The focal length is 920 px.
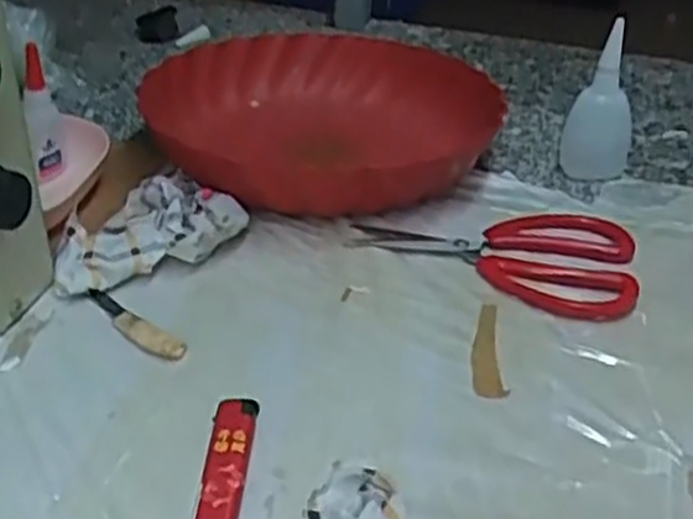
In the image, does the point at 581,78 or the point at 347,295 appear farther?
the point at 581,78

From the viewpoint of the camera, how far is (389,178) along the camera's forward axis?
1.813 feet

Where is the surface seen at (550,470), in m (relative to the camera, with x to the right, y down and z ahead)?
(0.090, 0.094, 0.407)

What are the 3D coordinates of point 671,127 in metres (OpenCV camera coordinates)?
(0.259, -0.105, 0.733)

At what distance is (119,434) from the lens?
42.0 cm

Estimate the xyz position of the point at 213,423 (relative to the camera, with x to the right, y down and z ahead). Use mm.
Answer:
(-61, 75, 420)

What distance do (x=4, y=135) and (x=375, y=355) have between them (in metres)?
0.213

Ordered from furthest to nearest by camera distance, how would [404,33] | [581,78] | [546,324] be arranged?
[404,33] → [581,78] → [546,324]

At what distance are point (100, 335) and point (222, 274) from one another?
8.0 centimetres

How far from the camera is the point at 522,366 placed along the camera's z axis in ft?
1.515

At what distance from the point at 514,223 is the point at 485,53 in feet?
1.115

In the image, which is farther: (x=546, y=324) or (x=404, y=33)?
(x=404, y=33)

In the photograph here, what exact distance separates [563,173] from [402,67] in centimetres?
15.7

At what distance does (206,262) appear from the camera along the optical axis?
53.7 cm

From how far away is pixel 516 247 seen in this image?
54.6cm

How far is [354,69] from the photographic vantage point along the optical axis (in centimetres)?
72.4

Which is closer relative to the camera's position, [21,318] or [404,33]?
[21,318]

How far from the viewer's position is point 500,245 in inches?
21.60

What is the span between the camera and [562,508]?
0.389m

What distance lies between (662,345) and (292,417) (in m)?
0.200

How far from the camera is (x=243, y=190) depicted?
562 mm

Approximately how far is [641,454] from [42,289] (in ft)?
1.071

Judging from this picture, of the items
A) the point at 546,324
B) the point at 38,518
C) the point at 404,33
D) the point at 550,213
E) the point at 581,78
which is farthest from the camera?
the point at 404,33
